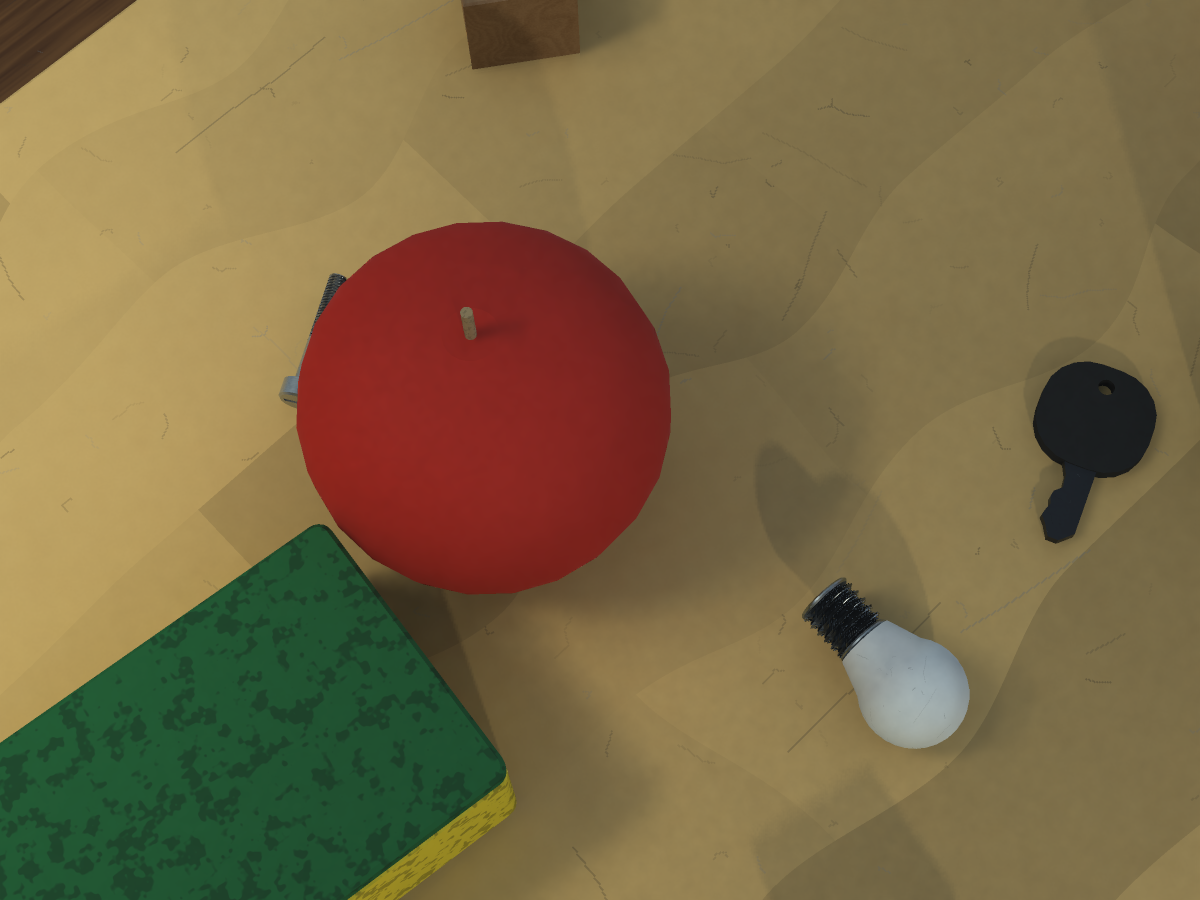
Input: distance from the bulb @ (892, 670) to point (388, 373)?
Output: 12.7 centimeters.
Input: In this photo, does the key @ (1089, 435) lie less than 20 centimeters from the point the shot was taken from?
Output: Nope.
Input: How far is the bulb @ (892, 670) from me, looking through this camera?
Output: 39.8 centimeters.
